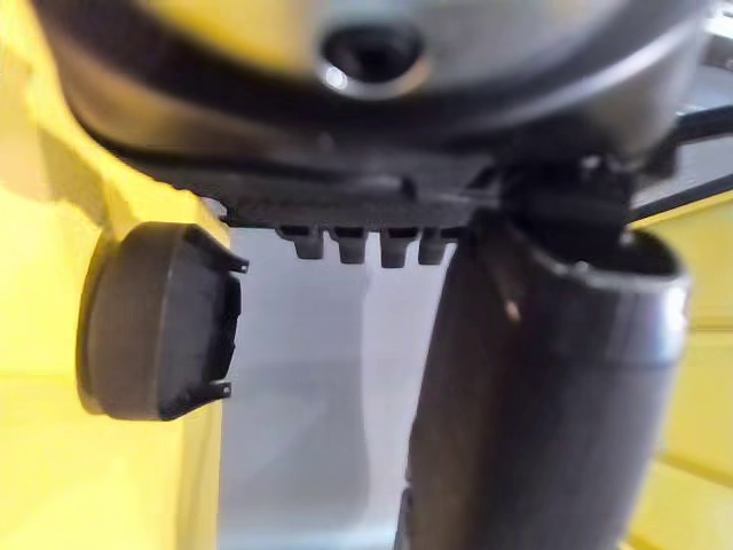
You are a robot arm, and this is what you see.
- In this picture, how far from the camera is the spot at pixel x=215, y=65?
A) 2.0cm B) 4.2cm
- B
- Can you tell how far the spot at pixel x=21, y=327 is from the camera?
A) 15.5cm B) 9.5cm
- A
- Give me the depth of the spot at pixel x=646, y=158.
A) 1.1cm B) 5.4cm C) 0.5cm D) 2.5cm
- B
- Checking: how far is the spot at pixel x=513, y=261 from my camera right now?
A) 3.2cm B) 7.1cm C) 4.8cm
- C
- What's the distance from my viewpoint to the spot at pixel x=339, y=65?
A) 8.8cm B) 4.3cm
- B
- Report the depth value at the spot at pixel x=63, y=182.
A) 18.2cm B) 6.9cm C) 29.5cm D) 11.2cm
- A
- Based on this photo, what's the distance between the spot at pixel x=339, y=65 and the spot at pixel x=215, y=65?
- 1.5cm
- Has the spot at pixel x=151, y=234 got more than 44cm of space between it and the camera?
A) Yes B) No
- B
